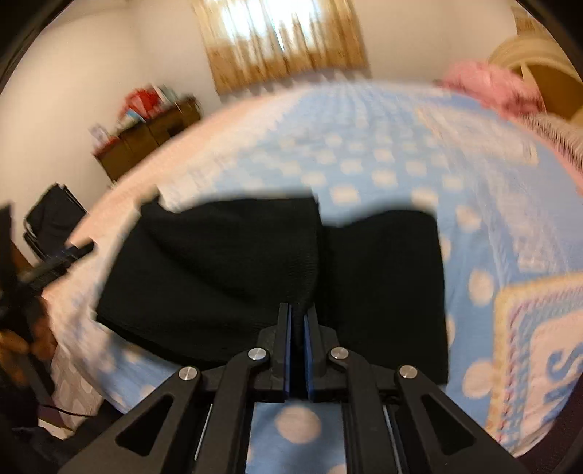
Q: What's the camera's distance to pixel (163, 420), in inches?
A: 1.8 in
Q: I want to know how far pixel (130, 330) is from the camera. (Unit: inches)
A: 6.0 in
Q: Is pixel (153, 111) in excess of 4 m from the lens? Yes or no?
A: No
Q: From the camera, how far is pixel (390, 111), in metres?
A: 0.466 m
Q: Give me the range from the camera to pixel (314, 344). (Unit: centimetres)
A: 8.1 cm
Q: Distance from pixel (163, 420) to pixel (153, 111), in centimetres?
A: 270.2 cm
